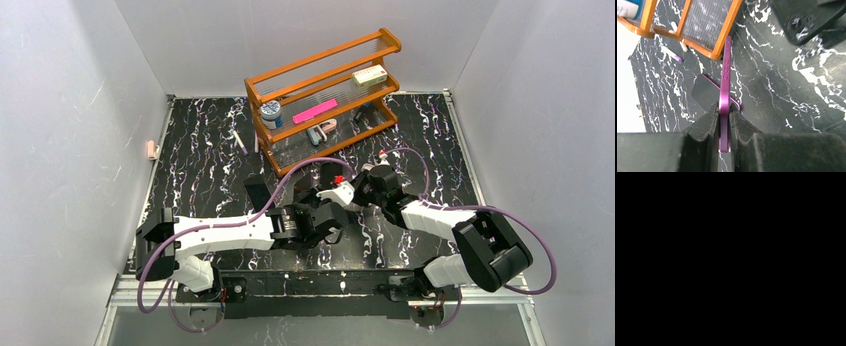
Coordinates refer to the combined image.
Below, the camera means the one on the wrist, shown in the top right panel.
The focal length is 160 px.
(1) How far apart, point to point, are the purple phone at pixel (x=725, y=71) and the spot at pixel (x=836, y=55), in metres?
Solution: Best guess: 0.170 m.
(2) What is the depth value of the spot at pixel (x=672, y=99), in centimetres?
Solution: Approximately 47.0 cm.
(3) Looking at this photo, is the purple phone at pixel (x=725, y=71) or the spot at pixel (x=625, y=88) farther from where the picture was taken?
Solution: The spot at pixel (x=625, y=88) is the more distant one.
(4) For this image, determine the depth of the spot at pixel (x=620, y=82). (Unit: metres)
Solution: Looks like 0.652 m.
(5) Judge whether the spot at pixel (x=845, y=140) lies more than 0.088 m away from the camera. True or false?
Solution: true
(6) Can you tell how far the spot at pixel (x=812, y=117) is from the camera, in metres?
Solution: The spot at pixel (x=812, y=117) sits about 0.232 m away.
